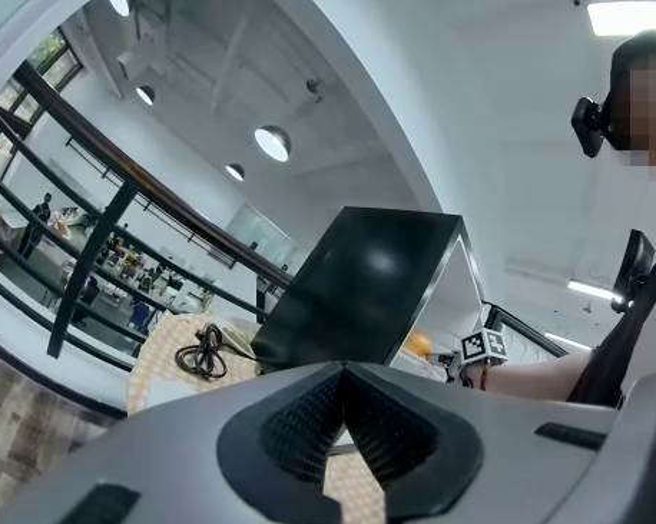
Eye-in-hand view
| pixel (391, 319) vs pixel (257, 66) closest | pixel (391, 319) |
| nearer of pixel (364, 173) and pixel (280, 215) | pixel (364, 173) |
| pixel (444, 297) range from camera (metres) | 0.63 |
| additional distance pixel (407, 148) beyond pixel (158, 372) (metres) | 1.10 |
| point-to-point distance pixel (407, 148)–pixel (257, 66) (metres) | 2.72 |
